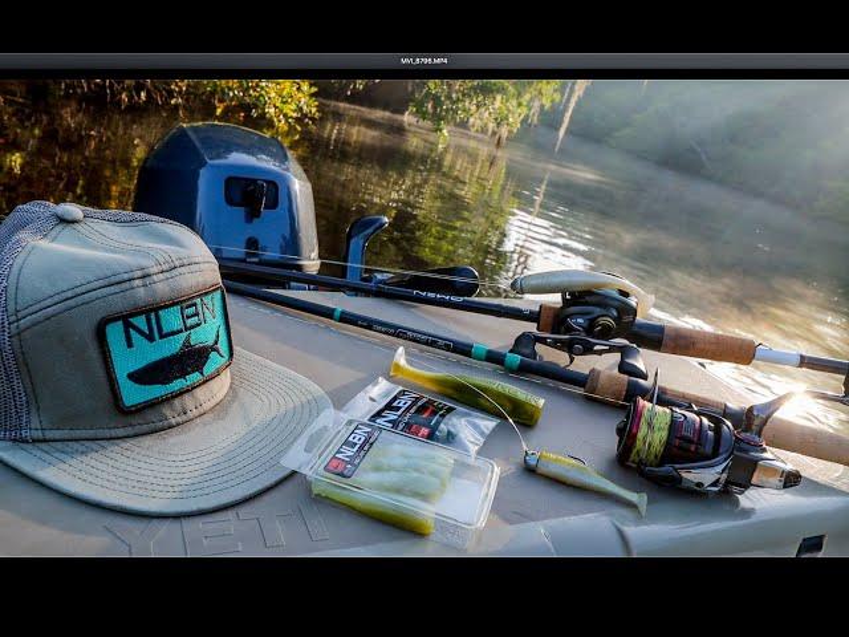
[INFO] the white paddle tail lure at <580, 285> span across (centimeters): 2
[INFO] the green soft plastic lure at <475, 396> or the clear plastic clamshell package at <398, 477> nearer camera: clear plastic clamshell package
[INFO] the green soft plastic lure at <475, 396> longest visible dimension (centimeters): 13
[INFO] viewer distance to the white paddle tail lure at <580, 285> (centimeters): 75
